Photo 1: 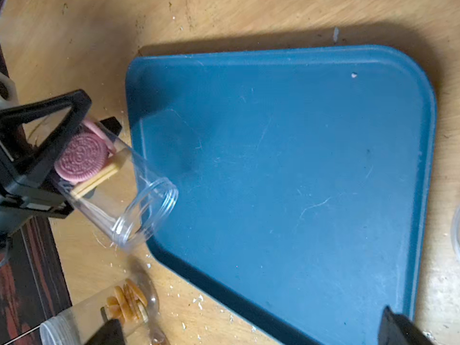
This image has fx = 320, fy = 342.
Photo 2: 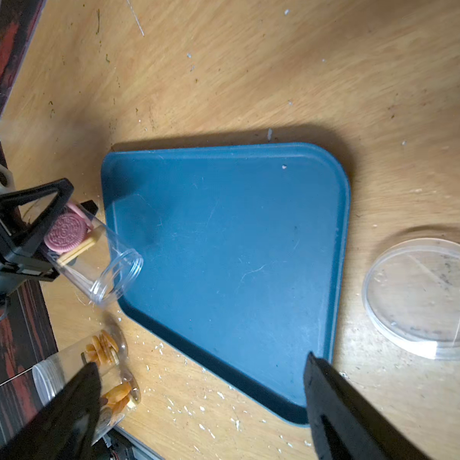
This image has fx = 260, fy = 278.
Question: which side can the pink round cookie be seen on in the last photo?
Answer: Left

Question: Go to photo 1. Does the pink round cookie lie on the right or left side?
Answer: Left

